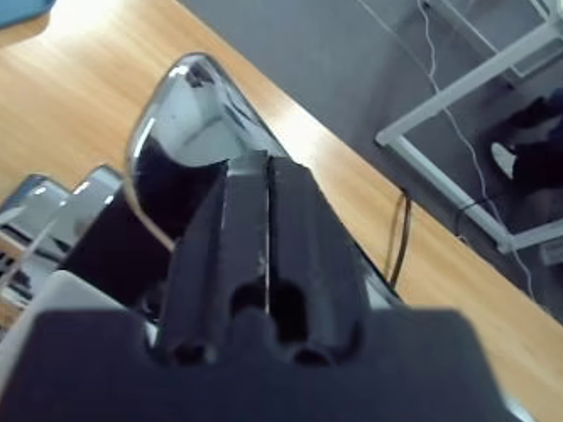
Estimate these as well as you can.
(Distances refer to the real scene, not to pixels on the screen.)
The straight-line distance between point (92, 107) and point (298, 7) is 1.8 m.
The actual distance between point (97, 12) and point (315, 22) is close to 1.7 m.
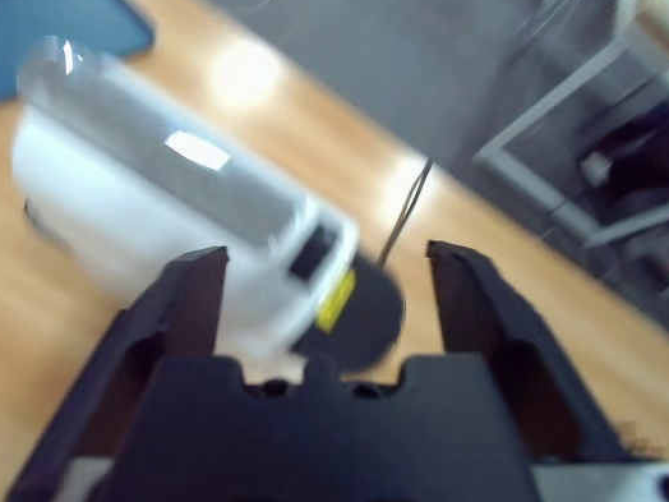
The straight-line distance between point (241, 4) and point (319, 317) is 1.8 m.
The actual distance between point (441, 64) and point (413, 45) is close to 0.2 m.
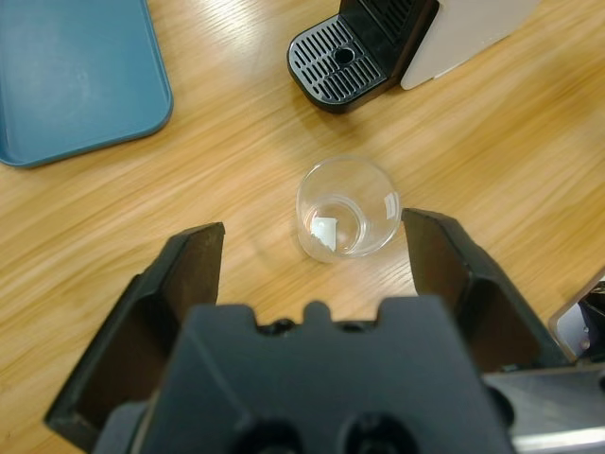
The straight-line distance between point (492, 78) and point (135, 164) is 0.4 m.
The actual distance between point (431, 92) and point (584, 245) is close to 0.2 m.
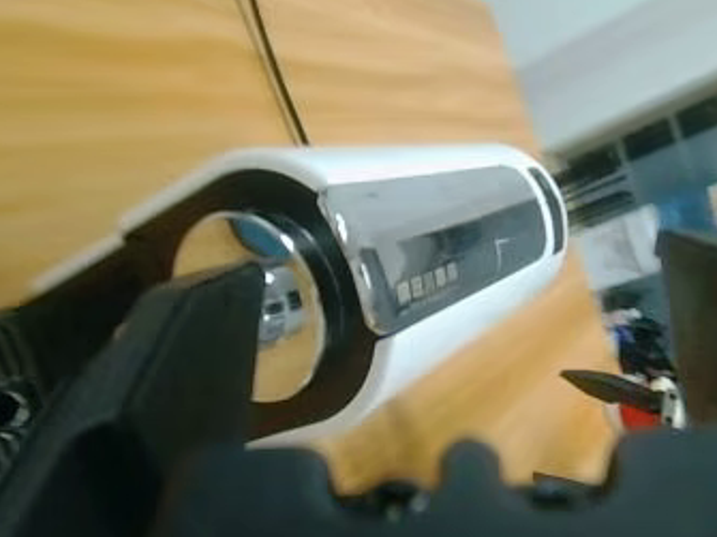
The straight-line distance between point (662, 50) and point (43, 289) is 2.1 m.
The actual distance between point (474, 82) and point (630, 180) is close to 1.5 m.
